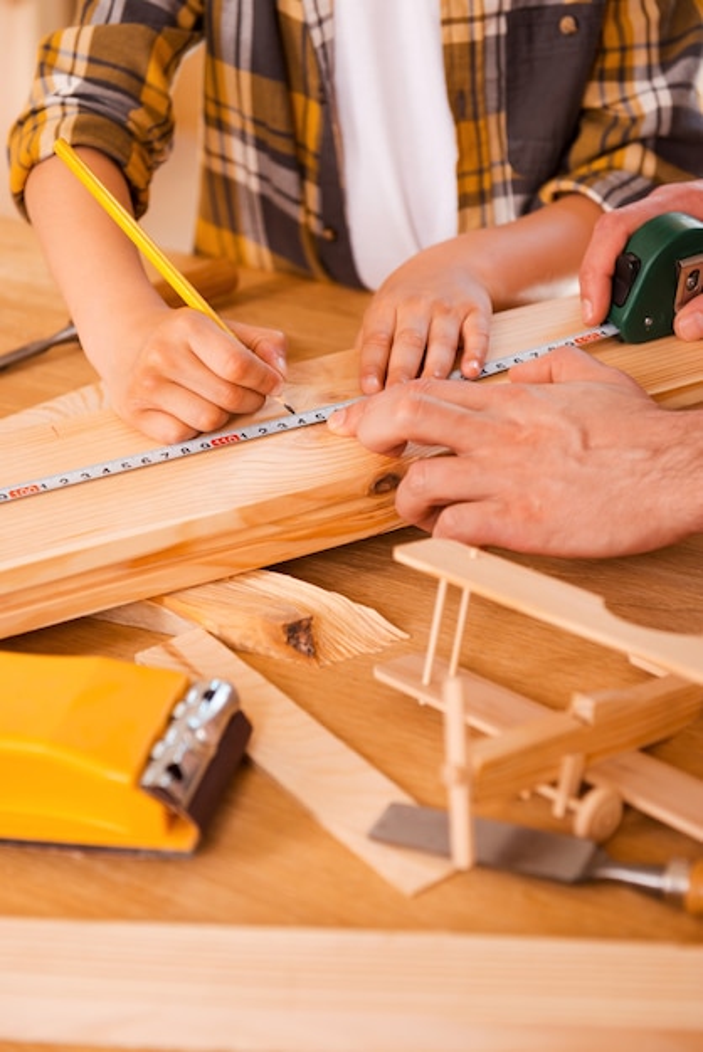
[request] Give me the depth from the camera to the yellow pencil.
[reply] Its depth is about 94 centimetres.
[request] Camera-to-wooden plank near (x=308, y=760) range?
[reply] It's roughly 74 centimetres from the lens.
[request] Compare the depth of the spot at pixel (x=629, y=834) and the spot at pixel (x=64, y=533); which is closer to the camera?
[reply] Pretty sure it's the spot at pixel (x=629, y=834).
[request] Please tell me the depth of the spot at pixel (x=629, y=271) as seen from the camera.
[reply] Roughly 99 centimetres from the viewpoint.
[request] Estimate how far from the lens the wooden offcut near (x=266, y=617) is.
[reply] That's 81 centimetres.
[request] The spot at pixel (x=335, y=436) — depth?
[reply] Looks like 90 centimetres.
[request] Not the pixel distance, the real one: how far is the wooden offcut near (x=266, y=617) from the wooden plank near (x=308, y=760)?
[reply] Estimated: 9 centimetres.
